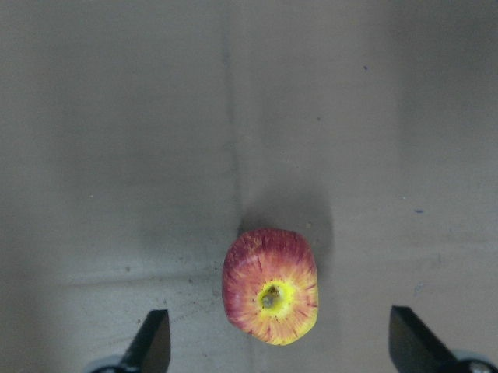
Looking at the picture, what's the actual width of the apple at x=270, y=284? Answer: That'd be about 0.057 m.
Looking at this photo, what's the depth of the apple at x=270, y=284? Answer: Maybe 0.217 m.
